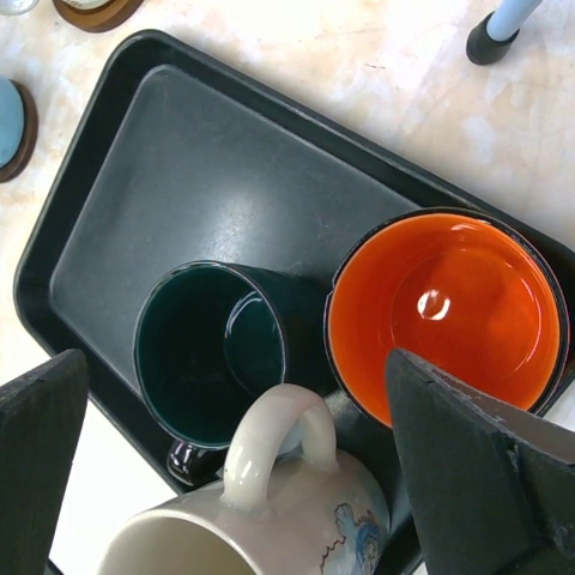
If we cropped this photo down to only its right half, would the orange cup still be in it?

Yes

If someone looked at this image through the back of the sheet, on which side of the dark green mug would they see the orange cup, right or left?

Left

